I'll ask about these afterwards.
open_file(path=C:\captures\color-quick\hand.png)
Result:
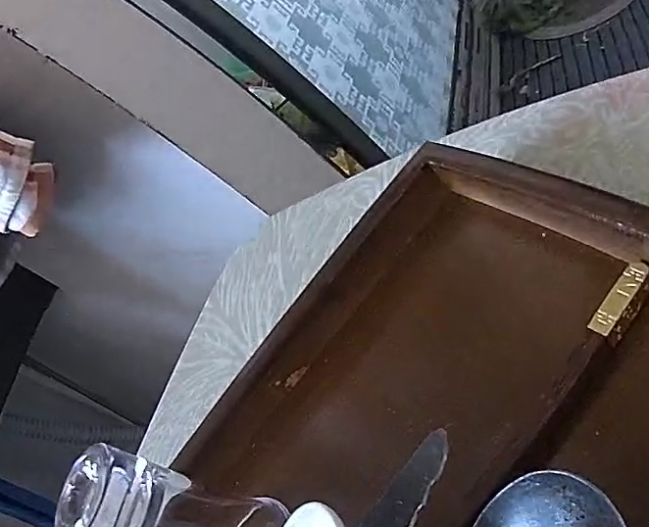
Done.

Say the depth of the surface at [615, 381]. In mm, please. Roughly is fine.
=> Maybe 132 mm.
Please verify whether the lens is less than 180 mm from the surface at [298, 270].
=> no
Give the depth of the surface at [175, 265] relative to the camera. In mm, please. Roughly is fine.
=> Approximately 749 mm.
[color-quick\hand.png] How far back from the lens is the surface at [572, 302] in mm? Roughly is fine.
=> Approximately 154 mm.
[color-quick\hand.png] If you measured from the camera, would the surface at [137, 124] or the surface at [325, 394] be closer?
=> That would be the surface at [325, 394].
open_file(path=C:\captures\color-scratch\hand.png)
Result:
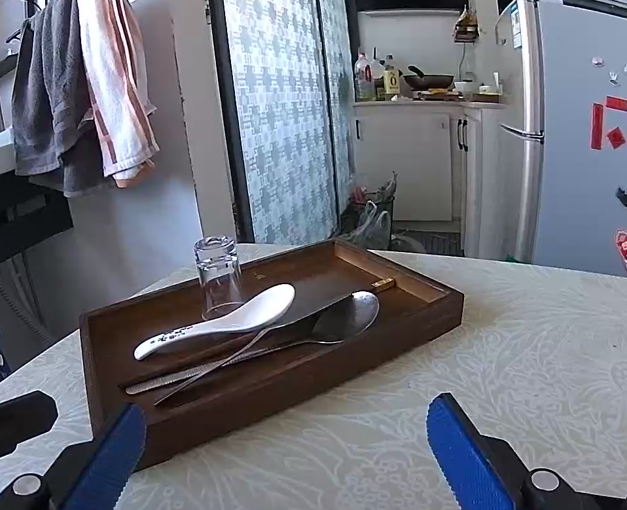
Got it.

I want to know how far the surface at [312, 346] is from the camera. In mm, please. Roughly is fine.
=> 283 mm.
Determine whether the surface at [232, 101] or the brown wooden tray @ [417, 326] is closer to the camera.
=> Going with the brown wooden tray @ [417, 326].
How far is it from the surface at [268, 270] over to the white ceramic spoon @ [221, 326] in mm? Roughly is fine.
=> I get 110 mm.
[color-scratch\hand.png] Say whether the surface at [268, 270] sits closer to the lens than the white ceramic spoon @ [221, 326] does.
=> no
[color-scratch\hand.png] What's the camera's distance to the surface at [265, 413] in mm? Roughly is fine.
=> 228 mm, roughly.
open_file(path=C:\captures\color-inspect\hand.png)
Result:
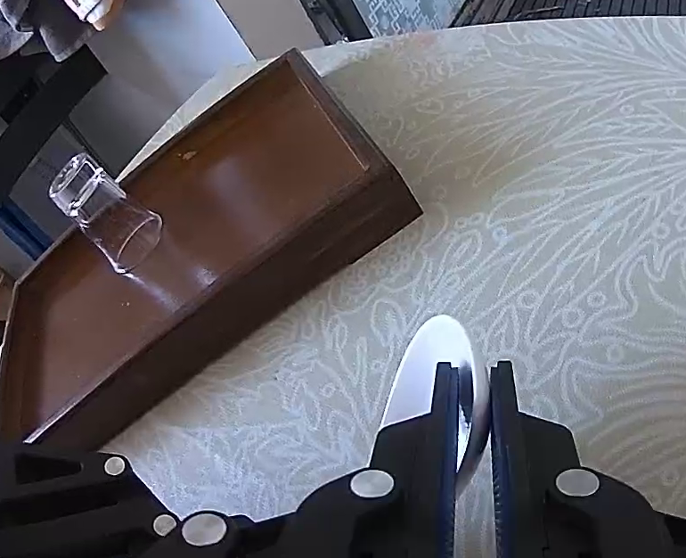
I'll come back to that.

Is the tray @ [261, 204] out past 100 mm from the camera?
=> yes
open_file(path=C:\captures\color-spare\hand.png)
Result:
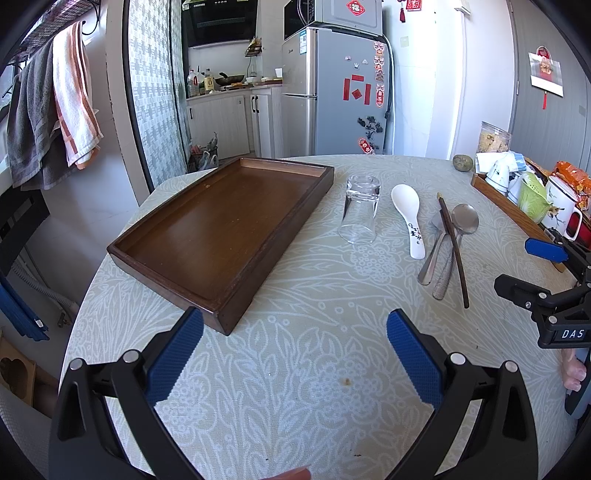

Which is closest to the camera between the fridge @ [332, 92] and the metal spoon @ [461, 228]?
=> The metal spoon.
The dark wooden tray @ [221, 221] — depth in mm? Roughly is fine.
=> That's 257 mm.
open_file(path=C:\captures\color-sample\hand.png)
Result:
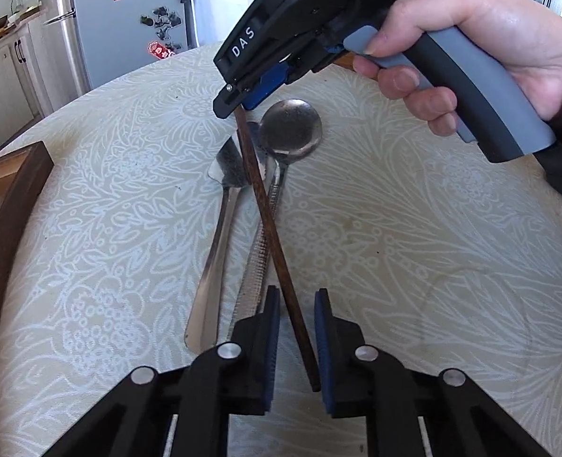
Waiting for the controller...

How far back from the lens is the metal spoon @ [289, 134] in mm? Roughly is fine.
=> About 194 mm from the camera.
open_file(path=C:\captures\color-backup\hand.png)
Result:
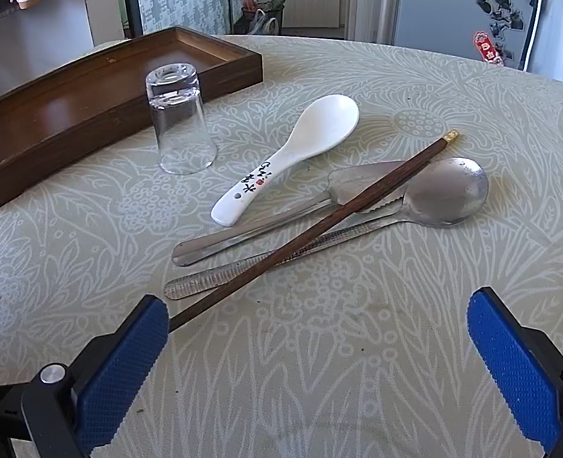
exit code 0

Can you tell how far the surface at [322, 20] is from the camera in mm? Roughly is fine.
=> Approximately 1950 mm.
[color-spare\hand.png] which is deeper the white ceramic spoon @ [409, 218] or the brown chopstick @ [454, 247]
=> The white ceramic spoon, it's more distant.
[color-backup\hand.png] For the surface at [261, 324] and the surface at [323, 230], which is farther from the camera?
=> It would be the surface at [323, 230].
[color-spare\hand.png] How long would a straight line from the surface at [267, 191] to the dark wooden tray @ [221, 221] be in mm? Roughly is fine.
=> That's roughly 87 mm.
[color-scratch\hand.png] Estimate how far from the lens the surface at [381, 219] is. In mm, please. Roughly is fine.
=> Somewhere near 1810 mm.
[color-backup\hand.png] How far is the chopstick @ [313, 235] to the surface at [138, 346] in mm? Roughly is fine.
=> About 112 mm apart.
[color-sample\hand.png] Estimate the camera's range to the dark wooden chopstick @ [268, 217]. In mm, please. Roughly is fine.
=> Approximately 155 mm.
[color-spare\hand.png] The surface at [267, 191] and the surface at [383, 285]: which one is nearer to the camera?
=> The surface at [383, 285] is closer to the camera.
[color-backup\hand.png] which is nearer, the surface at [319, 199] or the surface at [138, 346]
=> The surface at [138, 346].
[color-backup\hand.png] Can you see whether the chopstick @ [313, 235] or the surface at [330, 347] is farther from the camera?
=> The chopstick @ [313, 235] is further.
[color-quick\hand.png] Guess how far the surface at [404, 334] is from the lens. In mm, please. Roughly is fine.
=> I'd estimate 193 mm.
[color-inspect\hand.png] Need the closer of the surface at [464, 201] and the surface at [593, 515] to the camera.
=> The nearer one is the surface at [593, 515].
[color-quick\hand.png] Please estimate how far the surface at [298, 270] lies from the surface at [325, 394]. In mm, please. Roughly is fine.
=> The distance is about 98 mm.
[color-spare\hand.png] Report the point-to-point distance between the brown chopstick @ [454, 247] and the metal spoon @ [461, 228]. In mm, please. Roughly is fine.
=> Just about 61 mm.
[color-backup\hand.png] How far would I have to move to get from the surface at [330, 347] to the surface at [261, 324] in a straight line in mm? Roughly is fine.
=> Somewhere around 32 mm.
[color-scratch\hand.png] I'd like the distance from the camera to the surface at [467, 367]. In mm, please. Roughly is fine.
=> The depth is 260 mm.
